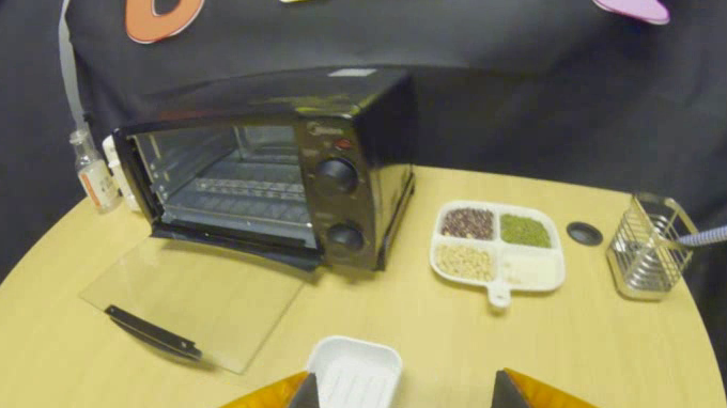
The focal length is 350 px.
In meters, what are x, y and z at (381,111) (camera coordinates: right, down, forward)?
(0.015, -0.102, 0.321)

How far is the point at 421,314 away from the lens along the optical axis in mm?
317

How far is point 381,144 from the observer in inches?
12.82

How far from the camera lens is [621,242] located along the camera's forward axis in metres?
0.32

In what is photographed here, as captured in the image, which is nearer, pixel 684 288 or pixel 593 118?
pixel 684 288

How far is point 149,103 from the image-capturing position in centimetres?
71.7

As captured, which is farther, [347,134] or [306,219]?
[306,219]

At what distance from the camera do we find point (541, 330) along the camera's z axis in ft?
0.92

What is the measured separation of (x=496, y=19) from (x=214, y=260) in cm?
61.6

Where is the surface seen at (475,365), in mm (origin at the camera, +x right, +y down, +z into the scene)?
(94, 159, 254)

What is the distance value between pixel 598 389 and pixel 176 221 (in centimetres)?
54.7

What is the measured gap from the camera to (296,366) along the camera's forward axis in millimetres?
270

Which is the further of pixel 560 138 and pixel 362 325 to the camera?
pixel 560 138

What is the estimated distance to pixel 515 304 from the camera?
1.028ft

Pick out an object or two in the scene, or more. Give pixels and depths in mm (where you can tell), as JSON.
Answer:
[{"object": "small bottle", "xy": [93, 175]}, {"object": "white divided dish", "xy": [540, 273], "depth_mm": 333}, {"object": "wire holder", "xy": [648, 252]}, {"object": "small black disc", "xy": [585, 233], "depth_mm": 386}, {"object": "black toaster oven", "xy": [273, 175], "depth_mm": 516}, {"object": "white tray", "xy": [356, 389], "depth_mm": 238}]

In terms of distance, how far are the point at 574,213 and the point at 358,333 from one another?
0.36 m

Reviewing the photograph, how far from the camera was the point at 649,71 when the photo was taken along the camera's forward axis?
422 millimetres

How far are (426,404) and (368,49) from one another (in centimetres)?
61.5
